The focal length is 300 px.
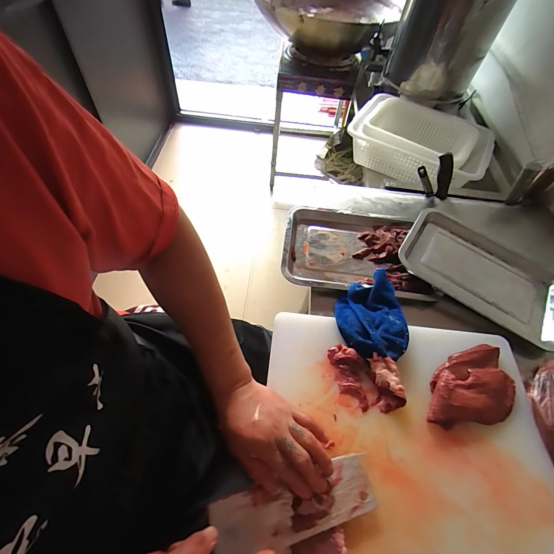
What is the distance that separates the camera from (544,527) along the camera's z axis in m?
0.374

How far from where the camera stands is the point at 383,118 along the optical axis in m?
0.937

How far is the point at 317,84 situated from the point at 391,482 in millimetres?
1453

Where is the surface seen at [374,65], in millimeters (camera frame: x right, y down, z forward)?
(359, -779, 1119)

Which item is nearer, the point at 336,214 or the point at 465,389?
the point at 465,389

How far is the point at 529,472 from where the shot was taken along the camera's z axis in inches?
16.12

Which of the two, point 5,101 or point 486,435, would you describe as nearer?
point 5,101

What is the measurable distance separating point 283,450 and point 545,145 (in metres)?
0.989

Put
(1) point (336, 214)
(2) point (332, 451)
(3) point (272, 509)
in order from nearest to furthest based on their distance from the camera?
(3) point (272, 509) → (2) point (332, 451) → (1) point (336, 214)

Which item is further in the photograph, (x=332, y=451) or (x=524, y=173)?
(x=524, y=173)

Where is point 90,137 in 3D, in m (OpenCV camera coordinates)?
(-0.148, -0.111, 0.242)

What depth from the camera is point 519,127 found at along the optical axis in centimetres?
90.2

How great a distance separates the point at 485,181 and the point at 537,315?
0.564 m

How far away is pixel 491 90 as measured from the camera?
3.394ft

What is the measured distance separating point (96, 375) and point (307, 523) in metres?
0.296

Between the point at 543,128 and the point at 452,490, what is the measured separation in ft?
3.061

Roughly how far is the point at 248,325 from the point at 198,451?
0.887 feet

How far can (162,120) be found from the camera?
6.966ft

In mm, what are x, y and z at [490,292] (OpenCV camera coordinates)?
(408, 30, 581)

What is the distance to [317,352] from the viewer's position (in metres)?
0.489

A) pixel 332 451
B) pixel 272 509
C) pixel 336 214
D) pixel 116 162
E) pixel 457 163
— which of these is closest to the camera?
pixel 116 162

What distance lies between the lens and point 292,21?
1.153m

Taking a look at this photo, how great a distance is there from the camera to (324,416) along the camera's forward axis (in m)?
0.434
